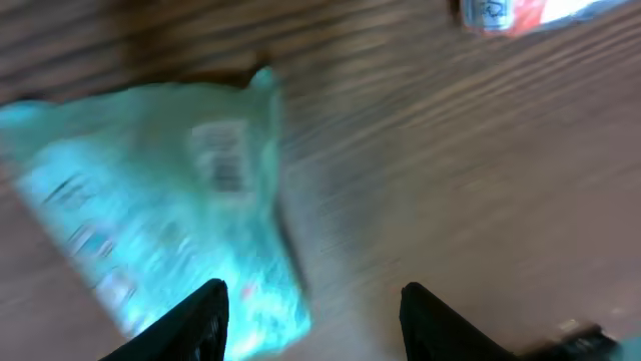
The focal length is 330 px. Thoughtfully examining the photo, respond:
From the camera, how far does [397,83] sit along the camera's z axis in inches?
4.87

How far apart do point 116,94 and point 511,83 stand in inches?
5.87

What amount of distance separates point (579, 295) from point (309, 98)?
10.68 inches

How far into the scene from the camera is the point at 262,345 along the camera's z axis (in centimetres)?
14.7

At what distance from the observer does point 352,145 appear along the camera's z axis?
0.440 ft

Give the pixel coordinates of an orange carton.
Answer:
[530,12]

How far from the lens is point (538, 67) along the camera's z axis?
133mm

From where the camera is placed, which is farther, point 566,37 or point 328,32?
point 566,37

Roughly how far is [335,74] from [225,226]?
6.7 centimetres

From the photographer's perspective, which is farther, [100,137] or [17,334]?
[17,334]

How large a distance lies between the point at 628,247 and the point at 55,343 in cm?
35.5

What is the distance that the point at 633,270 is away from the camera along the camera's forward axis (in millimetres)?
246

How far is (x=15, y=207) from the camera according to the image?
0.385 feet

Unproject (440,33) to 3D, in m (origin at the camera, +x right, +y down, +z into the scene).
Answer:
(0.044, -0.053, 0.117)

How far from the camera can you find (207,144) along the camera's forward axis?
0.101 m

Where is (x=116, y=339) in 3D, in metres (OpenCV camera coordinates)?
(-0.103, 0.082, 0.166)

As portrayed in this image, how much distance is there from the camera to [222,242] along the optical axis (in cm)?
11.8

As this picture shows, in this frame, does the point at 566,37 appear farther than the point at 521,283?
No
